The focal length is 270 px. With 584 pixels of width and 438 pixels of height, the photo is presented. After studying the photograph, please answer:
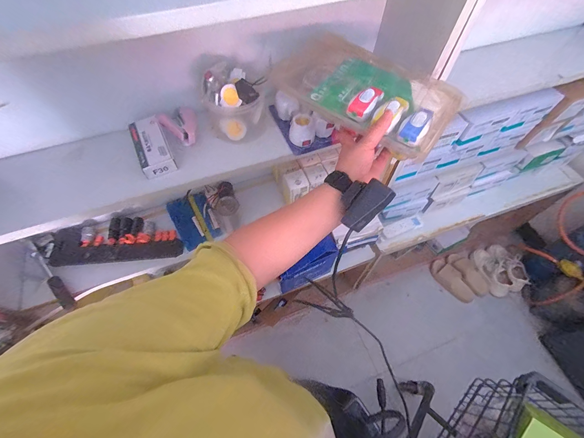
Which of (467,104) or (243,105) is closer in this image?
(243,105)

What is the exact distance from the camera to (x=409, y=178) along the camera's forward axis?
85.5 cm

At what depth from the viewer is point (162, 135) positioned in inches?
21.04

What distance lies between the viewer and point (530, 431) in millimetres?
501

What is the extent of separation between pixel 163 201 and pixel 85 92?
381mm

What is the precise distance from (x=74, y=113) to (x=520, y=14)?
3.800ft

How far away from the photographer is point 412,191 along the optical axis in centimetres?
97.3

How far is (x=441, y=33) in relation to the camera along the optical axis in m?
0.464

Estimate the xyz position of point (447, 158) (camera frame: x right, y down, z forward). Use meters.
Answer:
(0.474, -0.184, 0.831)

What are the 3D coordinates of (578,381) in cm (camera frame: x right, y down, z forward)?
(117.6, 67.0, 111.9)

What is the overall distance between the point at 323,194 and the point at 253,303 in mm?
165

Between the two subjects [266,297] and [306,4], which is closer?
[306,4]

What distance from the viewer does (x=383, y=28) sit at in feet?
1.986

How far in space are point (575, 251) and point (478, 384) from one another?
2.967 feet

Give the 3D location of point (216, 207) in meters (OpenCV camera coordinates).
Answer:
(-0.190, -0.028, 0.686)

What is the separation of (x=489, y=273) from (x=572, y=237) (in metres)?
0.372

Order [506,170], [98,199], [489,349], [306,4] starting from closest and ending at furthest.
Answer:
[306,4]
[98,199]
[506,170]
[489,349]

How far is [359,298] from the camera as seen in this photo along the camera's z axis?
4.622 feet

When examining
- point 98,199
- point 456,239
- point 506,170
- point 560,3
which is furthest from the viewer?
point 456,239

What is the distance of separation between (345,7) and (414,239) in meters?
0.817

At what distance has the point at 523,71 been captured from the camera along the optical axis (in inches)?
28.32

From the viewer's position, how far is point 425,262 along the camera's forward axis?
4.866 ft
